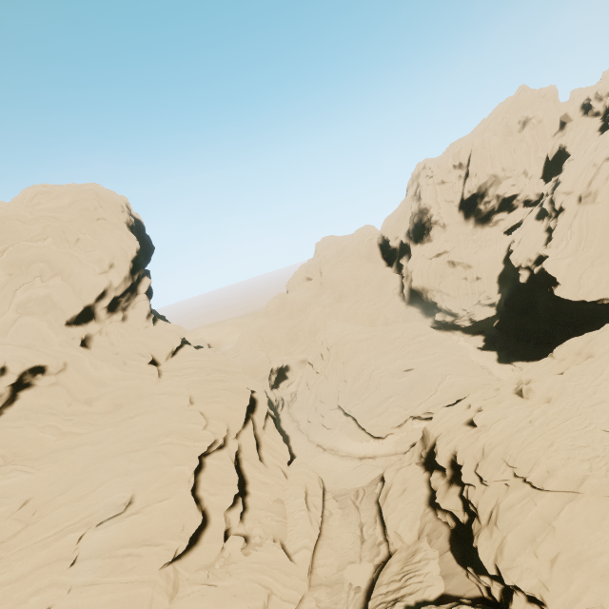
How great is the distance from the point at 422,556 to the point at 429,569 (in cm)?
153

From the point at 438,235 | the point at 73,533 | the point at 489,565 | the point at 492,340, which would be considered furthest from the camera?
the point at 438,235

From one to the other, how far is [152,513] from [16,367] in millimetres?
15712

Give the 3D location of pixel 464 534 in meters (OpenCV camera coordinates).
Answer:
(10.55, 15.12, 20.03)

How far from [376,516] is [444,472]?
11.0m

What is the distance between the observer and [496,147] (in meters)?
58.6

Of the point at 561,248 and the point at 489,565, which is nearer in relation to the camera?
the point at 489,565

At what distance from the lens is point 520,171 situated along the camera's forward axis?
61.3m

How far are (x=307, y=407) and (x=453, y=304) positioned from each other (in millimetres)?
37827

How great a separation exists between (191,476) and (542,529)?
22616 mm

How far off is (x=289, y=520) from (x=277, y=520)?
47.9 inches

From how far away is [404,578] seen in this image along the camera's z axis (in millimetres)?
19672

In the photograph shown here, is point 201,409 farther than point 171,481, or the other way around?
point 201,409

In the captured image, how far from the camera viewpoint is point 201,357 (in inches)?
1371

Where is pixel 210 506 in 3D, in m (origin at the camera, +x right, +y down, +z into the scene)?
(-7.41, 15.99, 24.08)

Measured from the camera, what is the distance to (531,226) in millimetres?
55281

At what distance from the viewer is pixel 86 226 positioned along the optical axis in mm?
31641

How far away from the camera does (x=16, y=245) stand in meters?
28.4

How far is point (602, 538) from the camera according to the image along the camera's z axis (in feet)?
42.0

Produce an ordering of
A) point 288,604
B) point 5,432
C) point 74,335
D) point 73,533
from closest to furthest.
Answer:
point 73,533, point 288,604, point 5,432, point 74,335

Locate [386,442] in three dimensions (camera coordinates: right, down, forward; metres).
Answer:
(11.50, 19.21, 42.53)

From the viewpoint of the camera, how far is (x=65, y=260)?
94.5 feet

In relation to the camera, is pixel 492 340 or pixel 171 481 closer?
pixel 171 481
